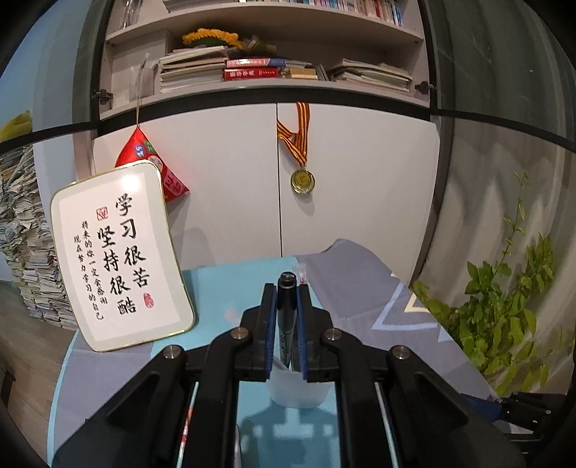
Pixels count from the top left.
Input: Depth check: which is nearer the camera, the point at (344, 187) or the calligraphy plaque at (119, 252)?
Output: calligraphy plaque at (119, 252)
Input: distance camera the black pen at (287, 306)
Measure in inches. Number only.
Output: 4.6
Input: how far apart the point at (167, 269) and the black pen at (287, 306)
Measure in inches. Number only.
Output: 8.4
